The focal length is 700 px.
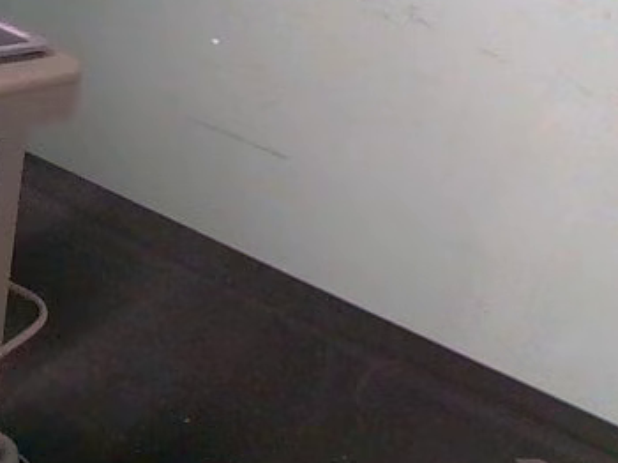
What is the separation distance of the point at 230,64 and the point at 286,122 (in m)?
0.08

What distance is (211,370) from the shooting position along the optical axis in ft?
1.11

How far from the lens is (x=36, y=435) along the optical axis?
27.6 centimetres

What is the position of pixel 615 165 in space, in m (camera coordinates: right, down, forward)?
(0.283, -0.061, 0.634)

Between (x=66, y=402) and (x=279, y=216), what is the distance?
48.8cm

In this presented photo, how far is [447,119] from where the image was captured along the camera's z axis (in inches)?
26.44

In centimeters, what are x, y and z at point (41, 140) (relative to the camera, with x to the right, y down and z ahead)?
(-32.1, -10.9, 84.1)

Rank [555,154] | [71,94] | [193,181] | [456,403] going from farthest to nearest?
[193,181]
[555,154]
[456,403]
[71,94]

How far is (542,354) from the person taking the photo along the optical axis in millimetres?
723

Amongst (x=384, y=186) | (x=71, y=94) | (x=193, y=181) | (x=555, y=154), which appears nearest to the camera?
(x=71, y=94)

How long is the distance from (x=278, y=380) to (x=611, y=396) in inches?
19.68

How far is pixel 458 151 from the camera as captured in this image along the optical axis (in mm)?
679

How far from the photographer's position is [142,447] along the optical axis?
28.5 cm

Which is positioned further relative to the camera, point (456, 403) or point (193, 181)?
point (193, 181)

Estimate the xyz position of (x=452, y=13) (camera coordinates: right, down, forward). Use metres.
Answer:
(0.133, -0.201, 0.636)

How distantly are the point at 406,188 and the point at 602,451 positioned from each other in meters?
0.38

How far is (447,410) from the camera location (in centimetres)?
36.5

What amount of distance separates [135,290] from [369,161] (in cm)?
38.3

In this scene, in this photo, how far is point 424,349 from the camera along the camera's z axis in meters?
0.41

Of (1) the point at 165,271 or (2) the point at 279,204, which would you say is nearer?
(1) the point at 165,271

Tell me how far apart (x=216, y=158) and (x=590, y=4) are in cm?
40.6

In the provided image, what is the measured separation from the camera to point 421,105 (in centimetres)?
67.5
